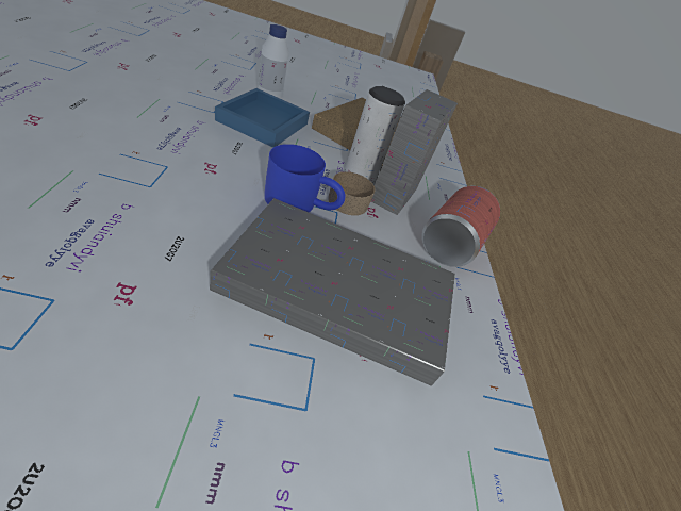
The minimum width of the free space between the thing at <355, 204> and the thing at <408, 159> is 0.5 centimeters.
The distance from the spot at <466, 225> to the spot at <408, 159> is 12.0 centimeters.
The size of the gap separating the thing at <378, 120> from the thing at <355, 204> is 2.6 centimeters.
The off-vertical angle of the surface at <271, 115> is 90 degrees.
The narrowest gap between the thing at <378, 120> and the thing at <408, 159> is 1.3 centimeters.
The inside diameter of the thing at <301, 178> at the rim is 6.9 centimeters.
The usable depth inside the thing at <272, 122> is 1.6 centimeters.
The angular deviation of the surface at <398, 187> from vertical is 0 degrees.
